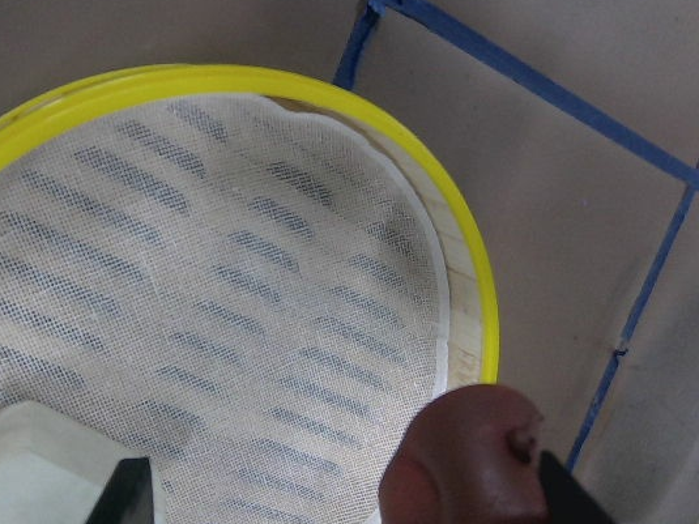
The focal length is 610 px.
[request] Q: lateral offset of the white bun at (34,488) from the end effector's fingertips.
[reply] Left 97 millimeters.
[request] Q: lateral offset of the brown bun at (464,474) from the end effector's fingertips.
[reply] Right 30 millimeters.
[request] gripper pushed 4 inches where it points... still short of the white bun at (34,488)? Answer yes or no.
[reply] No.
